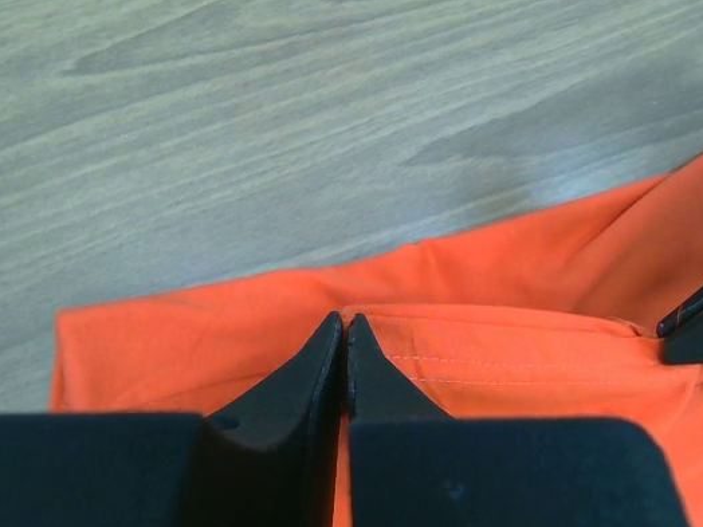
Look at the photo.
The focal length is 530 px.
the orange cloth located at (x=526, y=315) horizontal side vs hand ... right
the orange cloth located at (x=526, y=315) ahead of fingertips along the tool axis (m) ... 0.028
